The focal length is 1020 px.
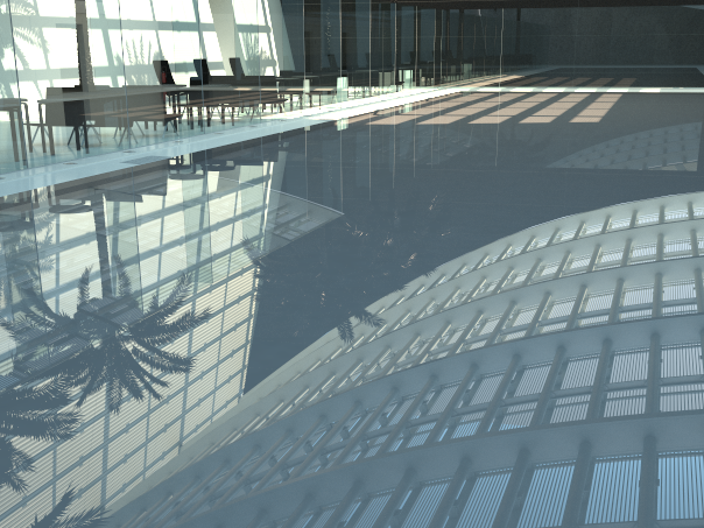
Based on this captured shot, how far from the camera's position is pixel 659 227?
9226 mm

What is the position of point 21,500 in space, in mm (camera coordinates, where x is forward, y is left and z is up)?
(3583, 1199, -850)

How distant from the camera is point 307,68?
79.8 ft

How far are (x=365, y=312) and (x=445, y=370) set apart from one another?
1.24 metres

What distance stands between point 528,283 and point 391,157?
8373mm

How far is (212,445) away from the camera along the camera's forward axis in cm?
411

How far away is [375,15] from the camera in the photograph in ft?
97.7

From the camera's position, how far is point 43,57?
46.0 feet

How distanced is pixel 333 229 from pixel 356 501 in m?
5.81

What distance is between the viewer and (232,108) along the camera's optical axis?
20.2m

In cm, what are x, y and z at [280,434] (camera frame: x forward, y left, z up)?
(424, 30, -71)

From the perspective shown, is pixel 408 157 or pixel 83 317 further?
pixel 408 157

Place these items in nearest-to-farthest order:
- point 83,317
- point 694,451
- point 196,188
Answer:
point 694,451 < point 83,317 < point 196,188

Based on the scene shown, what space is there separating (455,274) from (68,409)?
3.50m

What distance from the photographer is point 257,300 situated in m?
6.61

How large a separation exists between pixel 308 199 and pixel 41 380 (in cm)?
632

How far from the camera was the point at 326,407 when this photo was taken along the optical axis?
4.57m

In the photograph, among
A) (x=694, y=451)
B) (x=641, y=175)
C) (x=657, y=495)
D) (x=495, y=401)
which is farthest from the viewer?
(x=641, y=175)

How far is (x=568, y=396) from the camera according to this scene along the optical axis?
185 inches

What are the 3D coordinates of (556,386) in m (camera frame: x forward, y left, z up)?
(4.85, -0.98, -0.58)

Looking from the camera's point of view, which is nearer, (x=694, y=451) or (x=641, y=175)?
(x=694, y=451)

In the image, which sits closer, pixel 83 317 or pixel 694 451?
pixel 694 451

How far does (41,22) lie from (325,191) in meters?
4.98
